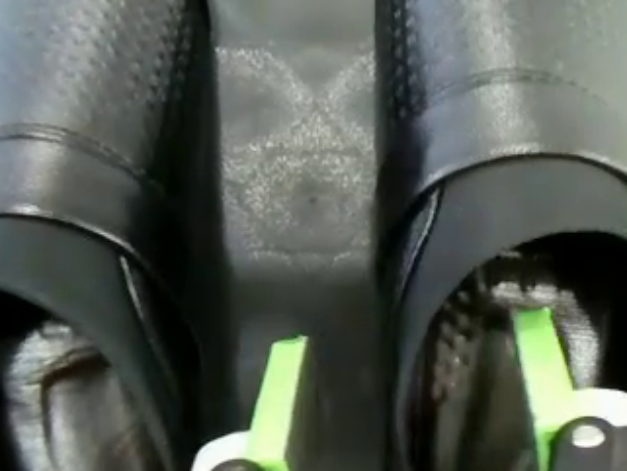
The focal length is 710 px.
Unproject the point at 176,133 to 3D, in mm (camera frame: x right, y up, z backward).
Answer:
(-33, 24, -169)

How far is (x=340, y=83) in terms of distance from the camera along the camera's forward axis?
225 mm

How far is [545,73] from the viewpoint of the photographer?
0.15 meters

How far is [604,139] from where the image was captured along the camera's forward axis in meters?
0.14

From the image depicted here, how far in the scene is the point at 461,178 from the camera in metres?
0.14

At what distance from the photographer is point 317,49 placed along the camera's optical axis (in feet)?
0.74

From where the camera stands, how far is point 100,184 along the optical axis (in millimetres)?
140

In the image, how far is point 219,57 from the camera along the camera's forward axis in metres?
0.23

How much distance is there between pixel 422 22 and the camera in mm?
165

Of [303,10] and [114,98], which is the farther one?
[303,10]

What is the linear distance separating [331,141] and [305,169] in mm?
12

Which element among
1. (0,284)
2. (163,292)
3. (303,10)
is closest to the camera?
(0,284)

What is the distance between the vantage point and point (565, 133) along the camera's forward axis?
137 mm

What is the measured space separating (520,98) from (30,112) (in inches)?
4.14

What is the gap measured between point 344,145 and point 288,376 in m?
0.12

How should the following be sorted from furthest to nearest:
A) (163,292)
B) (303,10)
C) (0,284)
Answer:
1. (303,10)
2. (163,292)
3. (0,284)

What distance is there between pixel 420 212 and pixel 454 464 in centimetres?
5.2

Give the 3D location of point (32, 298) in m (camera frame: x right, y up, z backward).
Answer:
(-0.051, -0.012, -0.121)

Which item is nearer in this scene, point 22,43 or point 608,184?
point 608,184

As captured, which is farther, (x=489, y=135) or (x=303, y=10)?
(x=303, y=10)

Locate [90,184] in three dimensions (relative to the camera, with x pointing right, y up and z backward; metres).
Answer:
(-0.045, 0.009, -0.139)

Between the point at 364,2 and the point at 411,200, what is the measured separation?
0.11m

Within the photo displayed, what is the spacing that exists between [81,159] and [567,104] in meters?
0.10
